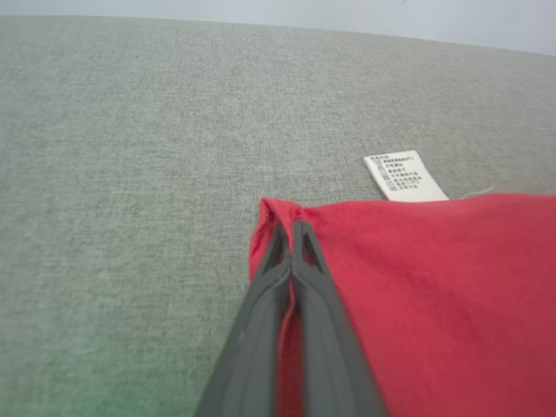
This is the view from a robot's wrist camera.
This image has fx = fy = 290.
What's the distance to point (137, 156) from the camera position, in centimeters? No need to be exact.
It's about 12 cm away.
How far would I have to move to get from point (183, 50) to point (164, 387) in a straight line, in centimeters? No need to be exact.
It's about 18 cm.
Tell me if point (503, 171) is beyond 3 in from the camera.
Yes.
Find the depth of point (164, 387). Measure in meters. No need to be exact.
It's 0.07 m away.
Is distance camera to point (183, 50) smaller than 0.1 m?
No.
